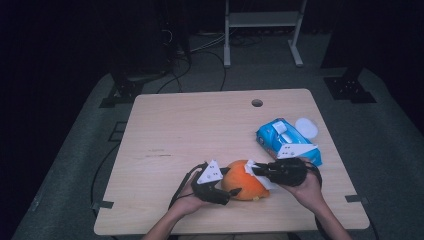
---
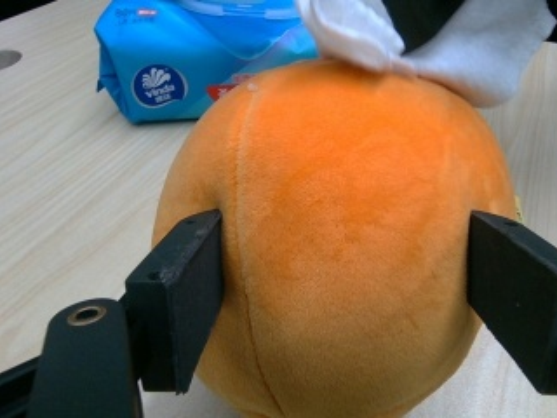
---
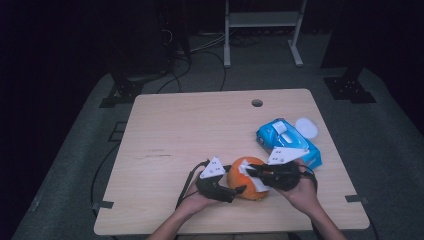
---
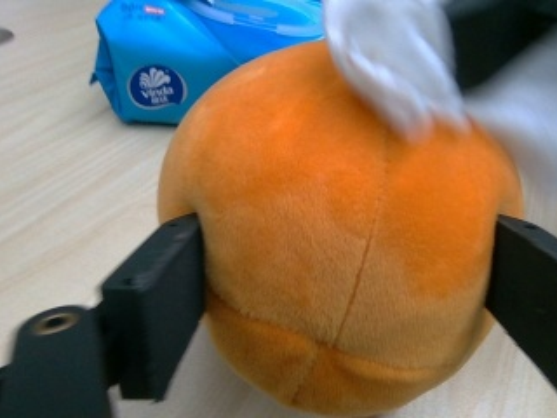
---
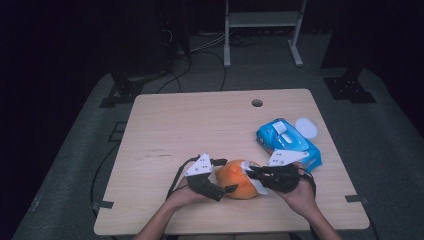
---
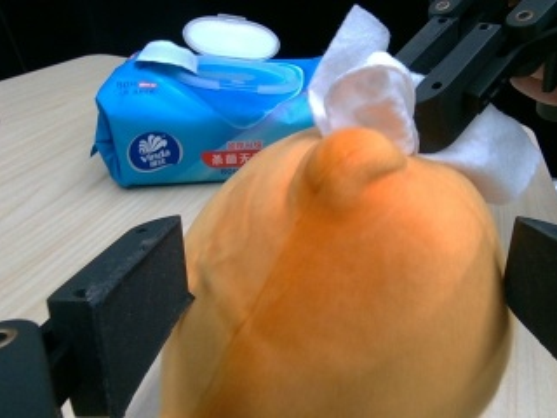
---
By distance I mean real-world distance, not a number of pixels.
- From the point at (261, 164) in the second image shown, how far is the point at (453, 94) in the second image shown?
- ~0.070 m.
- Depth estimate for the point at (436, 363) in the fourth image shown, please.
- ~0.091 m.
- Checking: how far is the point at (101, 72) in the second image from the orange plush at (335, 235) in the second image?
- ~0.241 m.
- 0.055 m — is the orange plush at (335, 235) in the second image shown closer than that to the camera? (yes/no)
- No.
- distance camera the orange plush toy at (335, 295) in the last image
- ~0.078 m.
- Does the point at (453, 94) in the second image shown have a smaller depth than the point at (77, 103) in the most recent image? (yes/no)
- Yes.
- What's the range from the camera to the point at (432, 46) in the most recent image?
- ~0.122 m.
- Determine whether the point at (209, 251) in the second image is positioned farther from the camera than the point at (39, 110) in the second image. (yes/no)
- No.
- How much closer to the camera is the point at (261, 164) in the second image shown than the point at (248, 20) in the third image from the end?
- 0.166 m.
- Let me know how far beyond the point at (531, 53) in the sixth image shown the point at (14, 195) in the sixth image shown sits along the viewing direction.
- ~0.169 m.
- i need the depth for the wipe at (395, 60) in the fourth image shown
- ~0.068 m.
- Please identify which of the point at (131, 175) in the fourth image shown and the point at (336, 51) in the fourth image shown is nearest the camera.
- The point at (336, 51) in the fourth image shown.
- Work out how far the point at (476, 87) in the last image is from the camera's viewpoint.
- ~0.110 m.
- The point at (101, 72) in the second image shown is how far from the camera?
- ~0.259 m.
